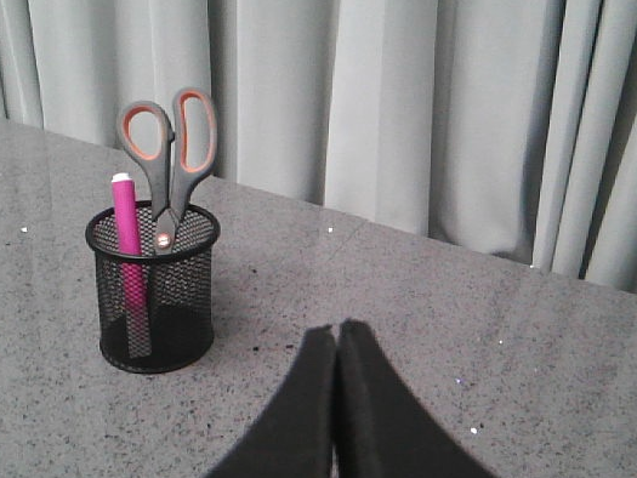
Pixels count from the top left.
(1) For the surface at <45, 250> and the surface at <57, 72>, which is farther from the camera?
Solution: The surface at <57, 72>.
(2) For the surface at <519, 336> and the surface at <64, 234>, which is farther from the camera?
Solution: The surface at <64, 234>.
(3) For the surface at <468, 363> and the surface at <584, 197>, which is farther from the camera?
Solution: The surface at <584, 197>.
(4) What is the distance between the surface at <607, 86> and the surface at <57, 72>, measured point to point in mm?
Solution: 652 millimetres.
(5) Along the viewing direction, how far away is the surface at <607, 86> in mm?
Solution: 544 millimetres.
